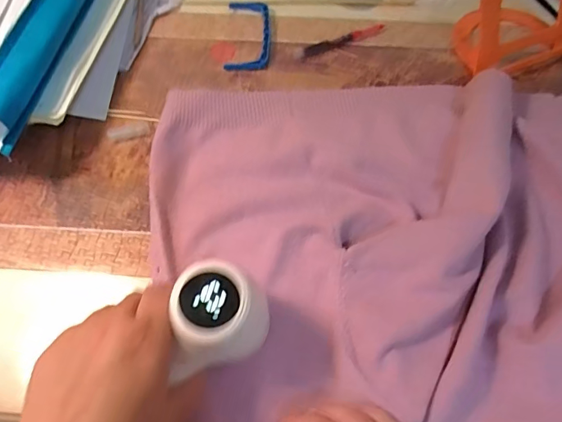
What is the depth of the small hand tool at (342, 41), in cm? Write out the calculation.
Opposite edges: (301, 54), (384, 27)
Actual size across the view: about 10.0 cm
Size in the image = sqrt((384 - 301)^2 + (54 - 27)^2) = 87 px
Focal length: about 440 px
Depth = focal length * actual size / size in the image = 440 * 10.0 / 87 = 50.6 cm
